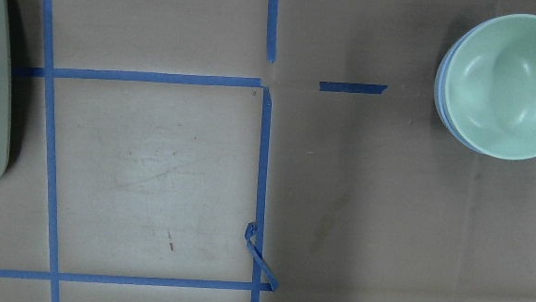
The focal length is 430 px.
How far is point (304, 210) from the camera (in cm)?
49.9
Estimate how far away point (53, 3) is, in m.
0.46
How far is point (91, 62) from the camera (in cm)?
47.0
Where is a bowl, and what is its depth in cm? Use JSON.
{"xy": [493, 74], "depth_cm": 45.9}
